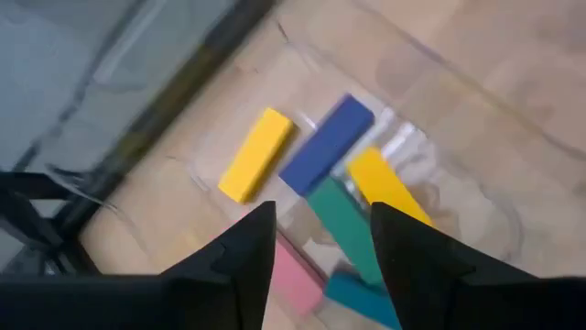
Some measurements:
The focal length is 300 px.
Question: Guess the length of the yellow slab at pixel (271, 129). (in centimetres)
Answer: I'd put the yellow slab at pixel (271, 129) at 7.1cm.

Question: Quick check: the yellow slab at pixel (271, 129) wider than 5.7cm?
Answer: no

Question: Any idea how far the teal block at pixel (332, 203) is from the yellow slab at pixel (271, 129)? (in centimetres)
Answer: 6.9cm

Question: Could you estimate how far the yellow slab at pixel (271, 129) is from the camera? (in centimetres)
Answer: 21.6cm, roughly.

